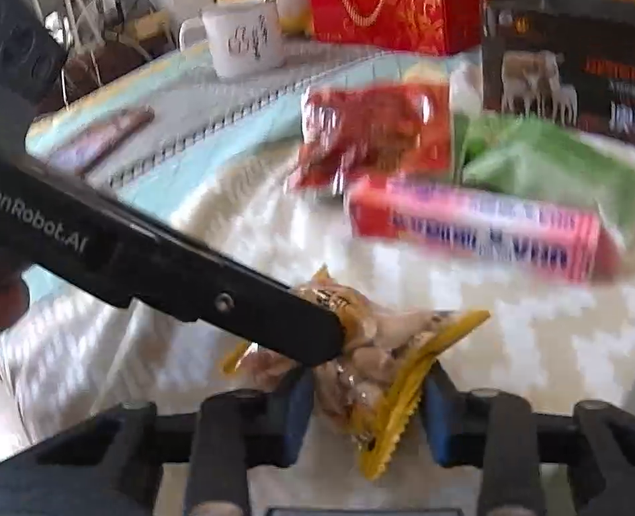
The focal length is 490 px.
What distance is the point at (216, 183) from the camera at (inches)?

12.0 in, roughly.

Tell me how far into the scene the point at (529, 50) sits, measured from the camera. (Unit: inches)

Roughly 11.8 in.

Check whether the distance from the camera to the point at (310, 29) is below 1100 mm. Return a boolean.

True

